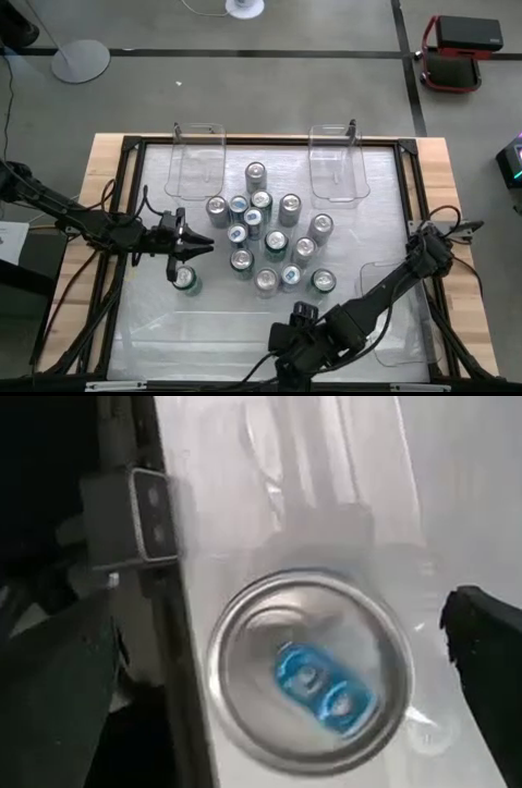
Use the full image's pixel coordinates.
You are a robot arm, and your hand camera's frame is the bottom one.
the lone blue-tabbed can seen at <309, 671> camera distance (centimetres):
24.7
Fingers up or down in cam image for the lone blue-tabbed can seen at <309, 671>:
down
the lone blue-tabbed can seen at <309, 671> lateral offset (centimetres):
2.3 to the right
